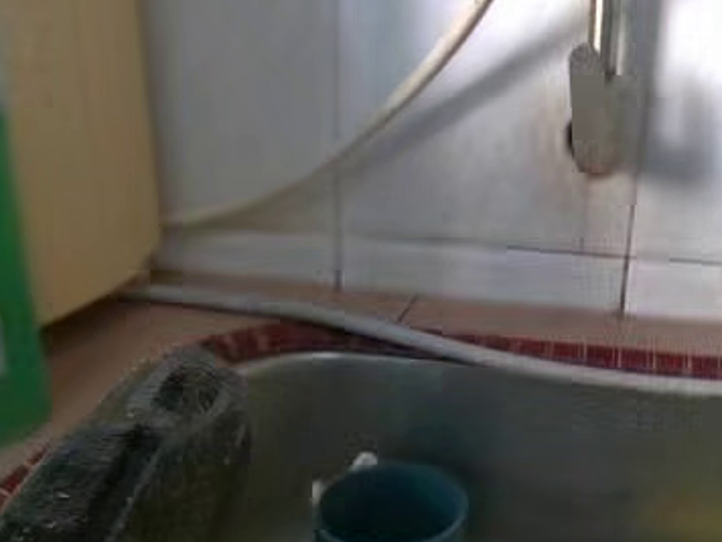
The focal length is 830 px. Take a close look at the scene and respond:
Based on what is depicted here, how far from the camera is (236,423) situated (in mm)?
95

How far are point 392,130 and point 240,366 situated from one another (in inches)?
7.07

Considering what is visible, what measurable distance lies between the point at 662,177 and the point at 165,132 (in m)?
0.328

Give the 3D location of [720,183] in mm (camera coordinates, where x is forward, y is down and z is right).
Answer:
(484, -54, 220)

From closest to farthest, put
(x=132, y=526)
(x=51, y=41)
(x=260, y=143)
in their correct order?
(x=132, y=526), (x=51, y=41), (x=260, y=143)

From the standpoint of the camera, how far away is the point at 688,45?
0.470 meters

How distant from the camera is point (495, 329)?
1.625ft

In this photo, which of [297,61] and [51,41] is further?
[297,61]

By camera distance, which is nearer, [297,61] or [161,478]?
[161,478]

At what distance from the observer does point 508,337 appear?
0.480 metres

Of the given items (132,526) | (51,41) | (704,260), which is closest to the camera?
(132,526)

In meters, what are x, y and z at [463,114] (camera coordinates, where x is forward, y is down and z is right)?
(0.518, -0.098, 0.065)

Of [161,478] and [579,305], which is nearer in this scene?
[161,478]

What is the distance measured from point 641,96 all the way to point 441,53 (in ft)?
0.409

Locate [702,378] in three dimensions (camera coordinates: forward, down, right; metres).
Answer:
(0.431, 0.059, 0.188)

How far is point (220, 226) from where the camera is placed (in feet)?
1.909

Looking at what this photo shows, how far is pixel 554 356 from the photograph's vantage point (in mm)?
455

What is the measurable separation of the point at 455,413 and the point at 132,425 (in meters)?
0.406

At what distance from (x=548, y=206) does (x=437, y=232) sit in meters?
0.075

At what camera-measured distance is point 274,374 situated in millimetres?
479

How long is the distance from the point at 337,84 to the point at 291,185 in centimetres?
7.2

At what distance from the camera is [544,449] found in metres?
0.463

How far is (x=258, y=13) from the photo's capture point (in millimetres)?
536
